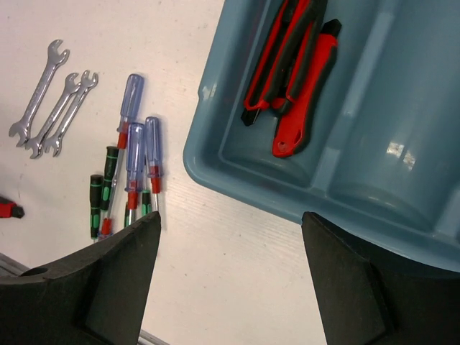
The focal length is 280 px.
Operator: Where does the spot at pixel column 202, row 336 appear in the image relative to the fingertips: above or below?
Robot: Below.
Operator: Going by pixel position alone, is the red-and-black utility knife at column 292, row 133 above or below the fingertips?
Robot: Above.
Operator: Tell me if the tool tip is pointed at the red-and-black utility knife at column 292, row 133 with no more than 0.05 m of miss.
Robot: No.
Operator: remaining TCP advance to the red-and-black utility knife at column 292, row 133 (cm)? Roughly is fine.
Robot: 16 cm.
